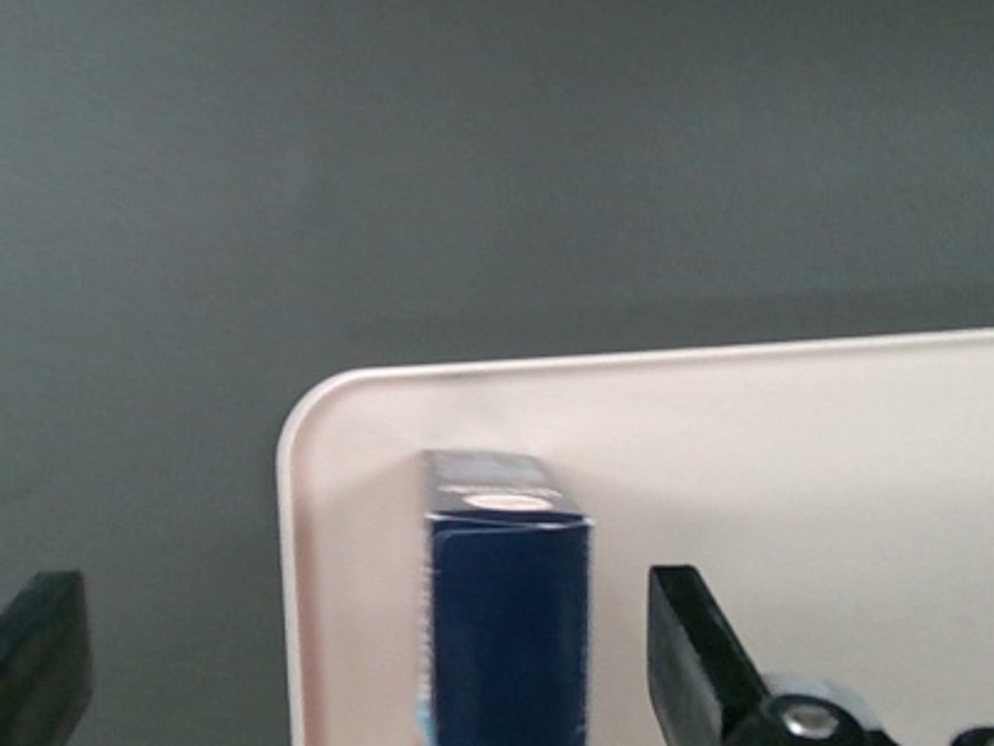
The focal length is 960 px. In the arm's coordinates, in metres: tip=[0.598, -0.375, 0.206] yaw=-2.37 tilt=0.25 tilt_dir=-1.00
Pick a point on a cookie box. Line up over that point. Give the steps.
Cookie box: at (504, 655)
Spot straight below the gripper: (369, 444)
Gap right in the picture ≈ 0.033 m
Gap up in the picture ≈ -0.039 m
Picture right, in the arm's axes = (cos(yaw), sin(yaw)) = (cos(-2.37), sin(-2.37)) = (-0.717, -0.697)
Picture up, in the arm's axes = (-sin(yaw), cos(yaw)) = (0.697, -0.717)
Move = gap right × picture right + gap up × picture up = 0.033 × (-0.717, -0.697) + (-0.039) × (0.697, -0.717) = (-0.051, 0.005) m
New position = tip + move = (0.598, -0.375) + (-0.051, 0.005) = (0.547, -0.370) m
Distance to move = √((-0.051)² + 0.005²) = 0.051 m
Already lined up (within 0.02 m)? 0.051 ≥ 0.02, so no
